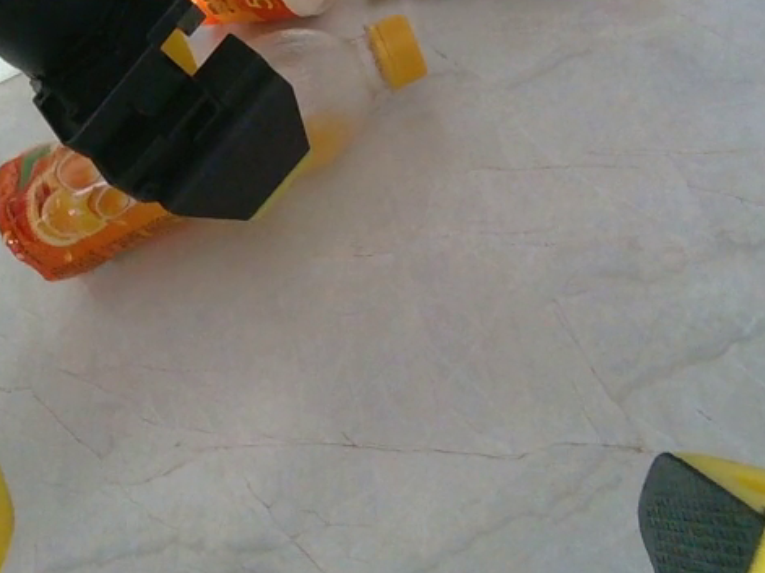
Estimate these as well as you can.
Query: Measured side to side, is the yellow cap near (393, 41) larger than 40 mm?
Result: No.
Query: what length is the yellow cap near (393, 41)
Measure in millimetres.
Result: 31 mm.
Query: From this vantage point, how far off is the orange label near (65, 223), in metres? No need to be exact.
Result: 0.28 m.
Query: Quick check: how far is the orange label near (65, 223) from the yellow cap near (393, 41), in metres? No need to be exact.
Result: 0.17 m.
